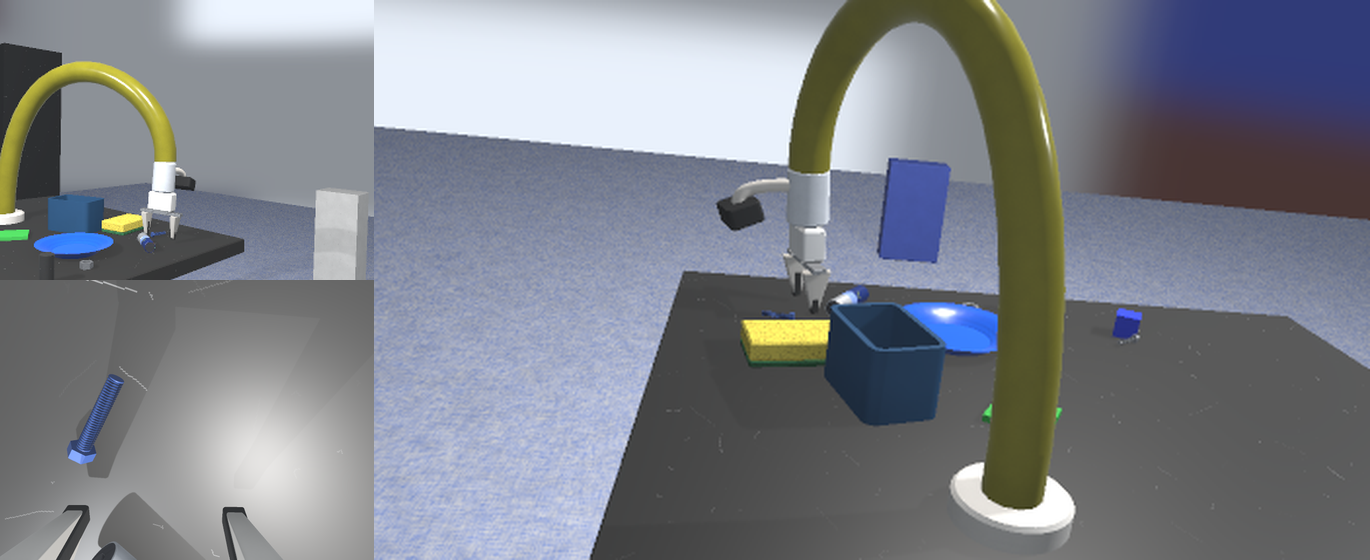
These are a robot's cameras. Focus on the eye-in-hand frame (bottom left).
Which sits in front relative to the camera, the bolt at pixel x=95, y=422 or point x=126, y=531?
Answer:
Looks like the bolt at pixel x=95, y=422.
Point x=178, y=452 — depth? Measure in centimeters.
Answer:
It's roughly 11.0 cm from the lens.
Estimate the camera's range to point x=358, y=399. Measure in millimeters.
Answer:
Roughly 101 mm from the viewpoint.
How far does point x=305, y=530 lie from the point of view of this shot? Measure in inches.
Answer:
It's about 4.8 in away.
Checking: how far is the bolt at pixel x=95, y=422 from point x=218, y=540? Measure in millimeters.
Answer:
Straight line: 77 mm.
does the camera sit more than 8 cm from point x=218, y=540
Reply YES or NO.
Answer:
YES.
